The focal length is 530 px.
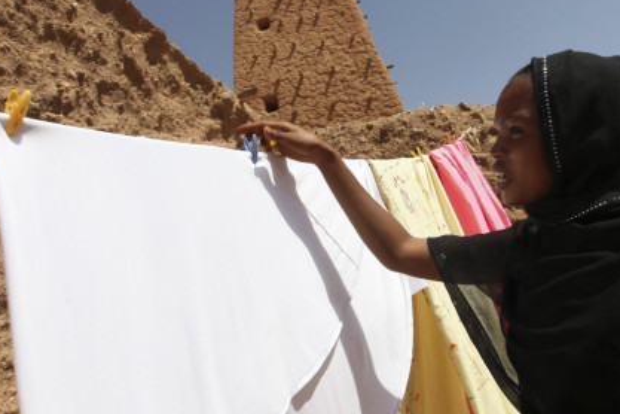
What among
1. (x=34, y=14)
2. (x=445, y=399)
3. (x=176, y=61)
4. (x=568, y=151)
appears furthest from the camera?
(x=176, y=61)

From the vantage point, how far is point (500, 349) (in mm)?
1214

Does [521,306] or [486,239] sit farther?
[486,239]

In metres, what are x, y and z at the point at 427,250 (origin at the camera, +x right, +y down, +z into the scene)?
(0.27, 0.10, 1.17)

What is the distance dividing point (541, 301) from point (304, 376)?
0.48m

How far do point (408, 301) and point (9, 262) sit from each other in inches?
39.2

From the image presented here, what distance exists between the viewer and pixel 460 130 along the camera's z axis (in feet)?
9.75

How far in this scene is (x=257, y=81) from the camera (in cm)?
740

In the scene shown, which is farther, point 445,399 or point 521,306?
point 445,399

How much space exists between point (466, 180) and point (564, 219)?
3.50ft

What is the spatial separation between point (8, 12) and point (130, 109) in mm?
468

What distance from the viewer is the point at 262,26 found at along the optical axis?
773 centimetres

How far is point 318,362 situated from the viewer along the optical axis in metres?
1.08

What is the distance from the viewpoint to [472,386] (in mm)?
1401

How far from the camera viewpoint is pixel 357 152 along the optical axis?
2.98 meters

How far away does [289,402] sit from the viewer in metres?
1.00

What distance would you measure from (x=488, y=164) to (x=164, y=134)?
1654mm

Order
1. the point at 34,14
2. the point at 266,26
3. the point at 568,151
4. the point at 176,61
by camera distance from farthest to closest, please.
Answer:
the point at 266,26 > the point at 176,61 > the point at 34,14 > the point at 568,151

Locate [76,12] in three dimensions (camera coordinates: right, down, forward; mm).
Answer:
(-848, -711, 2097)

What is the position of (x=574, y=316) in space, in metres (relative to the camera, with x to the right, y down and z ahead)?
(0.40, 0.17, 0.76)

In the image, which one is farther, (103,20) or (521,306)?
(103,20)

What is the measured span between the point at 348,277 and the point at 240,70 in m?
6.73

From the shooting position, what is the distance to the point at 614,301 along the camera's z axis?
72cm
